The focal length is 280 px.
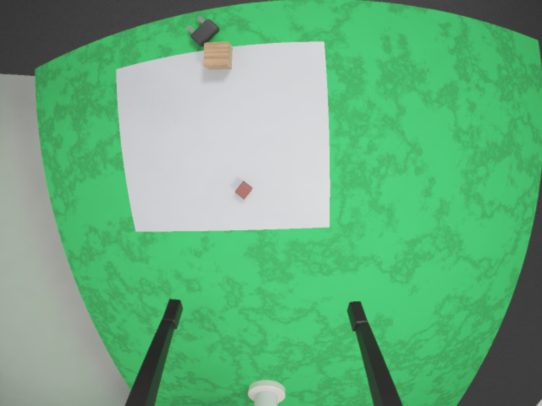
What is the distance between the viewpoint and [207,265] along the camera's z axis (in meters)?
0.474

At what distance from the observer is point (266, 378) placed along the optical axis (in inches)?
22.02

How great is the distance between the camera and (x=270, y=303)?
49.1 centimetres

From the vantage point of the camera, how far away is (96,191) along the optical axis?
17.54 inches

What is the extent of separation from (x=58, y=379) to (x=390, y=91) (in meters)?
0.939

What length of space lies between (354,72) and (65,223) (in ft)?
2.032

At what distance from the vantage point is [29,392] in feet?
1.090

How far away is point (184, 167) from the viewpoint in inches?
16.72

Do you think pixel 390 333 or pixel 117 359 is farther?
pixel 117 359

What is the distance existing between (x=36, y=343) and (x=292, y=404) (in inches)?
25.81

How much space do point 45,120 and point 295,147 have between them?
1.644 feet

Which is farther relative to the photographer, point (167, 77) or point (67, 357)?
point (67, 357)

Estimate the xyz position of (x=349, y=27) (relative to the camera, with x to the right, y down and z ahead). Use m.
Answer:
(0.119, -0.268, 0.349)

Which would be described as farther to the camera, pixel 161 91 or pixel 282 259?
pixel 282 259

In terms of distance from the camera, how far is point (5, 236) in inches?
14.95

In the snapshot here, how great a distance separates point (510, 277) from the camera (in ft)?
1.503

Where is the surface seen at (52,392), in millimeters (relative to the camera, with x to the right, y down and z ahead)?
(-528, 459, 399)
